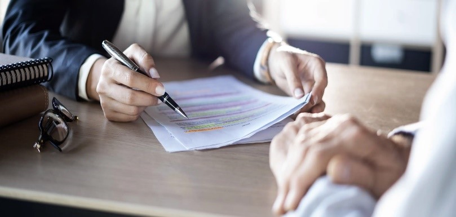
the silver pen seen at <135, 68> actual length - 15.4 cm
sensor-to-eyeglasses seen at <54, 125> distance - 98.1 cm
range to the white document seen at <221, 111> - 108.9 cm
